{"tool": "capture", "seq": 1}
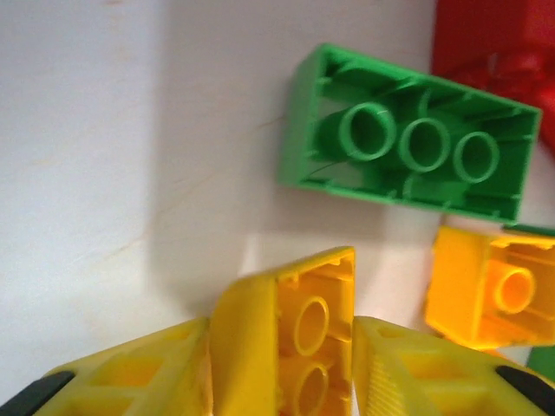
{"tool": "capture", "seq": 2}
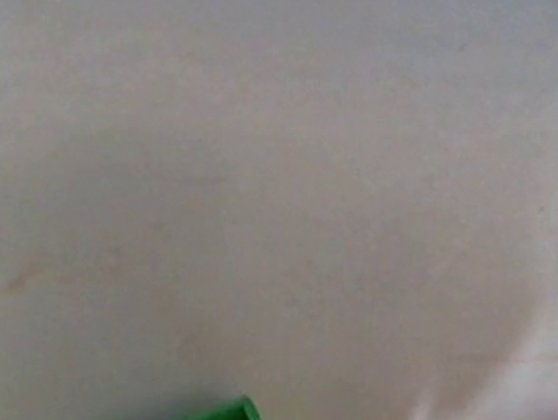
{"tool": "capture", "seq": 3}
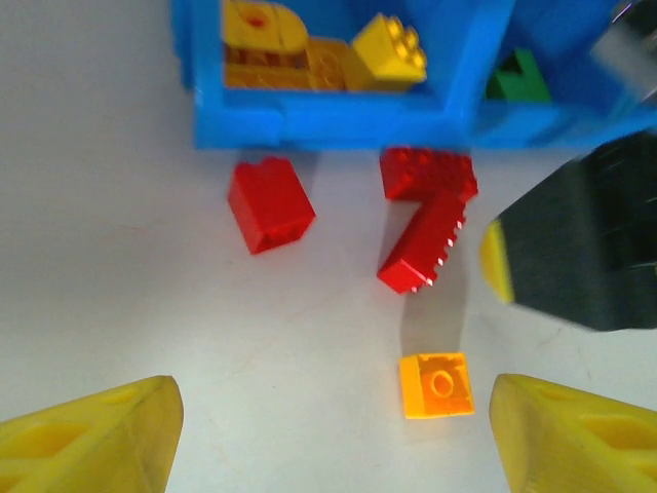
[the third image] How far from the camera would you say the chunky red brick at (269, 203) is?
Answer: 20.5cm.
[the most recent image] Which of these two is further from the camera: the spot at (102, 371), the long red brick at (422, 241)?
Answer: The long red brick at (422, 241).
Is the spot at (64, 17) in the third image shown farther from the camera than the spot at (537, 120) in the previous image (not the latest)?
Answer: Yes.
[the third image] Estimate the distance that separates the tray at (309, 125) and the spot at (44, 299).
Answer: 15.9cm.
